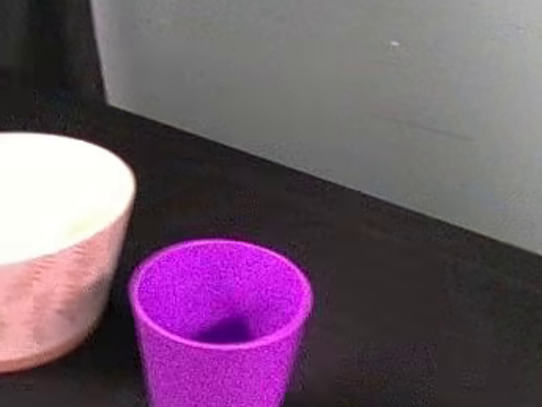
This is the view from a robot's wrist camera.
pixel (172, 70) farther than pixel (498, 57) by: 26 centimetres
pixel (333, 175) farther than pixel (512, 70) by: 17 centimetres
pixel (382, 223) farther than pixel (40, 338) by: 16 centimetres
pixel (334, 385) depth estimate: 31 centimetres
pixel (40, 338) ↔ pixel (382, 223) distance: 25 centimetres
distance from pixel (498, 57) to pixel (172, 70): 47 centimetres
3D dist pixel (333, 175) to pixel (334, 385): 56 centimetres
